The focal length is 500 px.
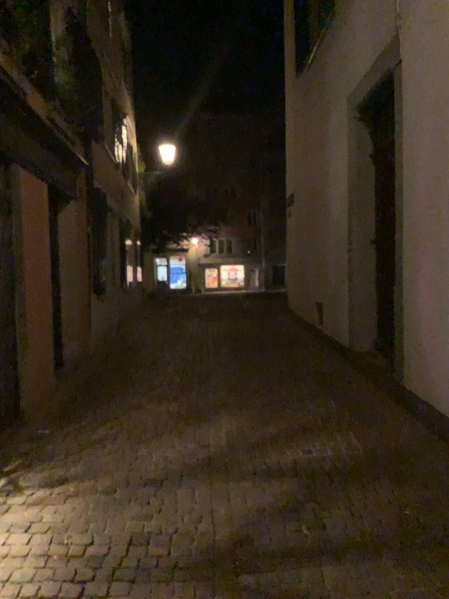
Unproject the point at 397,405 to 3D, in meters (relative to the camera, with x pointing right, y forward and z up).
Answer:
(1.48, 4.28, -0.95)

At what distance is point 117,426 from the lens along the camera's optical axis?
13.2 feet

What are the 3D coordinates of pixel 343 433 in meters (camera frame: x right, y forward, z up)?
(0.90, 3.76, -1.05)

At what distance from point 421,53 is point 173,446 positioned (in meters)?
3.47

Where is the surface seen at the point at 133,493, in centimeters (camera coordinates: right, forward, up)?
(-53, 293, -117)

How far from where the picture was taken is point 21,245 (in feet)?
13.4

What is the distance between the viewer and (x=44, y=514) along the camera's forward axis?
2.68m

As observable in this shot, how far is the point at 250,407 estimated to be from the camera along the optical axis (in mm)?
4473

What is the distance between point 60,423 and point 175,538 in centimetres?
190

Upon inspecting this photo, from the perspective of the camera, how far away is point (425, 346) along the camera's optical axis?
153 inches

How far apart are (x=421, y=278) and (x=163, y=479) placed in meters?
2.49

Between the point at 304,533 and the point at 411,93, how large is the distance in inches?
130

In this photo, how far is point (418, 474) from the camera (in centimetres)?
305

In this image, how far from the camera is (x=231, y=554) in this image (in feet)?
7.75

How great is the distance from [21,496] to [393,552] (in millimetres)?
2016

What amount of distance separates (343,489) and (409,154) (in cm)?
268

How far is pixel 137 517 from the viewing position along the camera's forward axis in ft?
8.80

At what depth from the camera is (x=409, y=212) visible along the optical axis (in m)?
4.21
